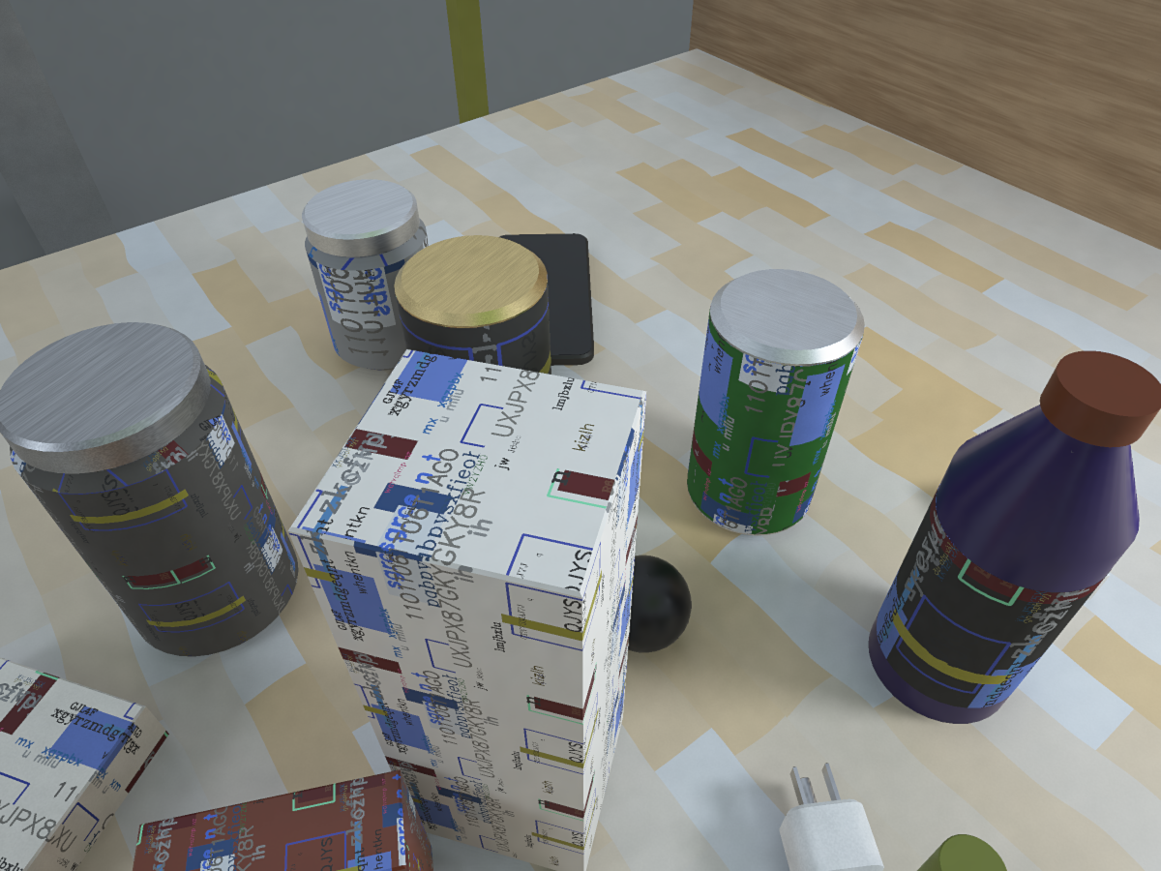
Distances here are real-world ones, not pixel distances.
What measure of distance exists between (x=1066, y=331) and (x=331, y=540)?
0.522 metres

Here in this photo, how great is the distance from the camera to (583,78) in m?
2.451

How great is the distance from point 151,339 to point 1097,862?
411mm

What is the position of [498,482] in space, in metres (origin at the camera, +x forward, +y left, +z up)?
(0.187, 0.019, -0.011)

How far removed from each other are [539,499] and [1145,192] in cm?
61.5

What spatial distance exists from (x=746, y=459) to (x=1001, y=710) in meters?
0.152

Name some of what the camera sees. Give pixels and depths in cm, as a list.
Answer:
- plug (827, 831): 28.7 cm
- can (769, 397): 34.2 cm

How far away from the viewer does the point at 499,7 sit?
114.19 inches

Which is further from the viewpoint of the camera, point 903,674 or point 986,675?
point 903,674

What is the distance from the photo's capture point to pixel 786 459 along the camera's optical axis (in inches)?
14.49

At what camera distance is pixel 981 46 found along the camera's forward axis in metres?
0.635

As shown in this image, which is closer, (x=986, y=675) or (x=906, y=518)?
(x=986, y=675)

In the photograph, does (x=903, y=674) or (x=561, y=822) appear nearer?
(x=561, y=822)

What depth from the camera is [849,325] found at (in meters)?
0.338

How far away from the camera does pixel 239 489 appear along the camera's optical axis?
0.326 meters

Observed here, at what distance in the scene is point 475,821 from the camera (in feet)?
0.942

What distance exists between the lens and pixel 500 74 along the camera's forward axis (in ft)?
8.135

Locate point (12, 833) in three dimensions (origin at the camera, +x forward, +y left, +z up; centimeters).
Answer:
(28.9, 20.4, -14.3)
